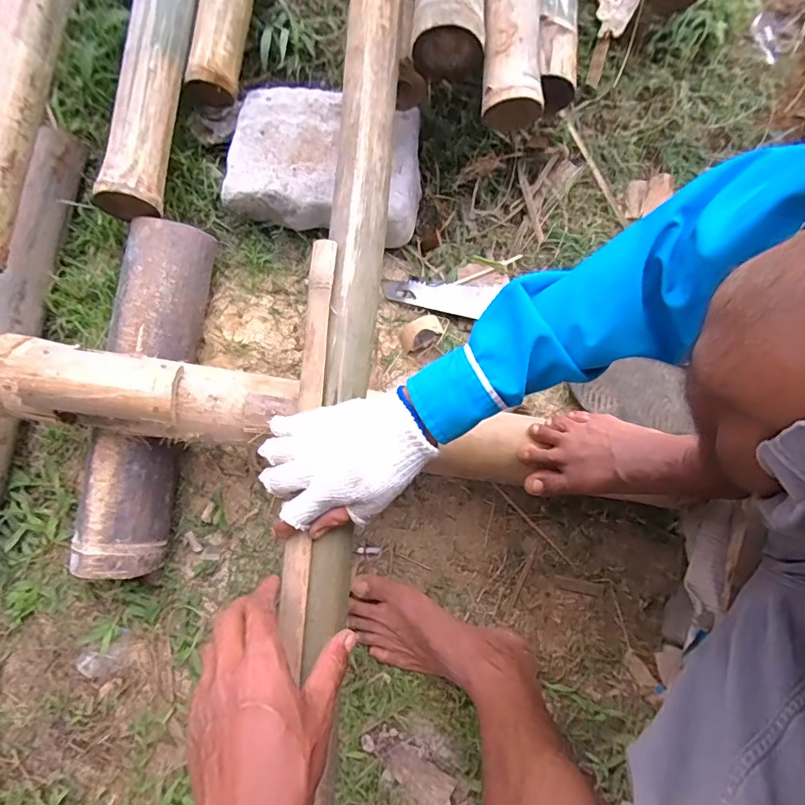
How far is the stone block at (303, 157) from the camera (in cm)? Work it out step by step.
Endpoints: (227, 156), (422, 192)
Physical size ≈ 28.1 cm
Apparent size = √((422 − 227)² + (192 − 156)²) = 198 px
Focal length ≈ 480 px
Depth = focal length × physical size ÷ apparent size = 480 × 28.1 ÷ 198 = 68.1 cm
